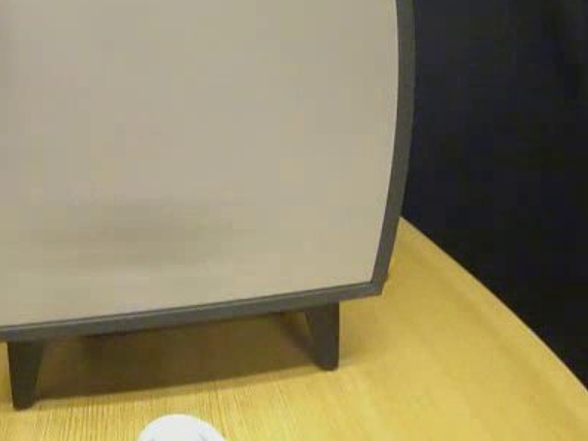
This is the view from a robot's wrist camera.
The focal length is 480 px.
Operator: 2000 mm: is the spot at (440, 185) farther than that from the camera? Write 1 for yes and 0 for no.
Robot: 0
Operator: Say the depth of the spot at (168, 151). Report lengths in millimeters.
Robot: I'd say 313 mm.
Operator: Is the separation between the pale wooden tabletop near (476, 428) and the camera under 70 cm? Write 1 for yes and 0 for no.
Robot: 1
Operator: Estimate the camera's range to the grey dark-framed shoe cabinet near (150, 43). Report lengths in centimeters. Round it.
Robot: Its depth is about 28 cm.
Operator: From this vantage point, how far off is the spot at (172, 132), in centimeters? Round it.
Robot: 31 cm or so.
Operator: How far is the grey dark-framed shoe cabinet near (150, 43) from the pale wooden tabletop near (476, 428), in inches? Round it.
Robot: About 18 in.
